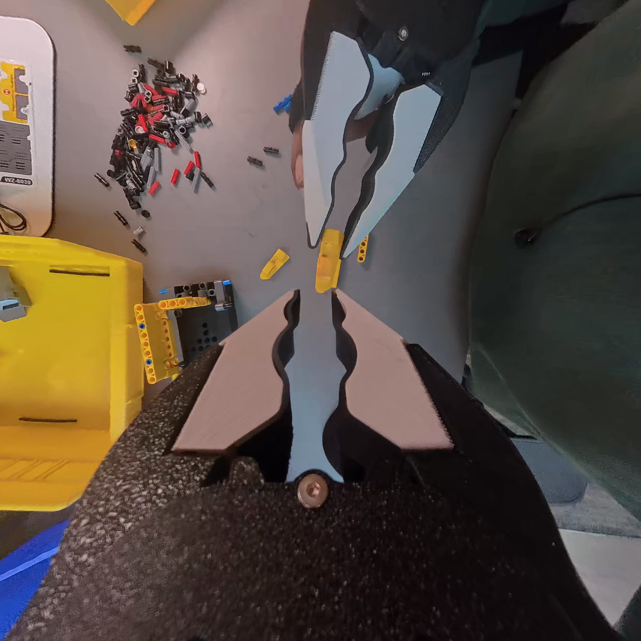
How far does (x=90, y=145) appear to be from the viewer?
294 mm

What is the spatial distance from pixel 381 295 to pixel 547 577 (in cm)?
27.5

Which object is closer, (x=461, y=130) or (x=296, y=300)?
(x=296, y=300)

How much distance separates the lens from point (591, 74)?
0.201m

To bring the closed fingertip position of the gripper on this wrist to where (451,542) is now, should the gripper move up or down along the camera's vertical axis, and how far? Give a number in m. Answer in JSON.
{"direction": "down", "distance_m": 0.052}

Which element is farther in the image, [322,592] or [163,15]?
[163,15]

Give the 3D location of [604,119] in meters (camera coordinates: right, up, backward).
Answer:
(0.196, 0.139, -0.185)

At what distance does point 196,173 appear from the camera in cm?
29.3

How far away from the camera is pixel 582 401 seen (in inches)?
7.63

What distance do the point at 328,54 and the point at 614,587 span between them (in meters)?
1.948

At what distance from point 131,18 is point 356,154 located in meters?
0.267

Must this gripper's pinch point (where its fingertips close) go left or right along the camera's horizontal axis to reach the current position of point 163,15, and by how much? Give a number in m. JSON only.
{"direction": "left", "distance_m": 0.166}

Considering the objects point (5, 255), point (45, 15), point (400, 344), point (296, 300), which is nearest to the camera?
point (400, 344)

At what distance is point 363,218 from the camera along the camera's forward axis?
0.161m

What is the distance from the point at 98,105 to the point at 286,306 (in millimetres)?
363

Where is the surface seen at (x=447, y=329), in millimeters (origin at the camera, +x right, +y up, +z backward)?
(147, -10, -310)

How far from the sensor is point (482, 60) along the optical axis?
28.5cm

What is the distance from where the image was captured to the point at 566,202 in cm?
20.5

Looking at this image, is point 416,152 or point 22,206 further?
point 22,206

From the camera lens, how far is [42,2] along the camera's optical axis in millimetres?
282

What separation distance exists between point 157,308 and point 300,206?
0.182m

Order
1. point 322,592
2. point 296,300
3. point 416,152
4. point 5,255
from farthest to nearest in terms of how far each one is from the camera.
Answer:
point 5,255 > point 416,152 > point 296,300 > point 322,592

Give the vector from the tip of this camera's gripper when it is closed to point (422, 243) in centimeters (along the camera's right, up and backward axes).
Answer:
(11.5, 7.2, -15.1)

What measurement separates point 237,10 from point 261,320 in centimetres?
37.6

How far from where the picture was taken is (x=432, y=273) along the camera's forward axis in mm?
306

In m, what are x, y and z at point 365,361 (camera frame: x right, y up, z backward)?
(0.015, -0.014, -0.090)

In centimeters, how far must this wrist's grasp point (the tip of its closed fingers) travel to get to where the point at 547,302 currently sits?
19.1
